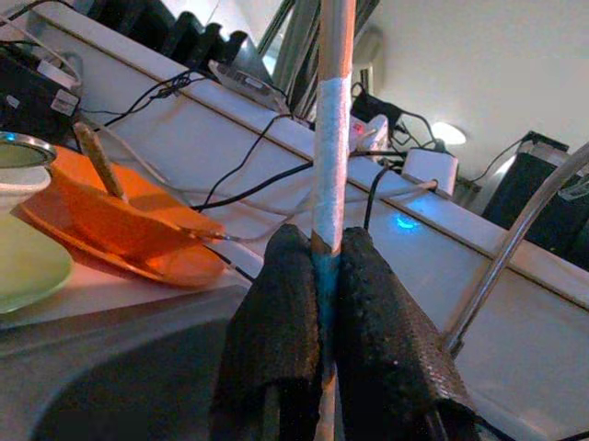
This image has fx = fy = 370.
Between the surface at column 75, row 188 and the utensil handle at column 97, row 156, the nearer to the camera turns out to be the utensil handle at column 97, row 156.
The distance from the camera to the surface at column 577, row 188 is 39.5 centimeters.
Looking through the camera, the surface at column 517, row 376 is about 43.9 centimeters away.
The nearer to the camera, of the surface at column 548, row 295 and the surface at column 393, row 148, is the surface at column 548, row 295.
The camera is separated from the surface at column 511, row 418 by 43.5 centimeters.
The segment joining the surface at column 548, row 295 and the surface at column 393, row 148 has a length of 27.8 centimeters.
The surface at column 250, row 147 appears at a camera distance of 52.4 centimeters.
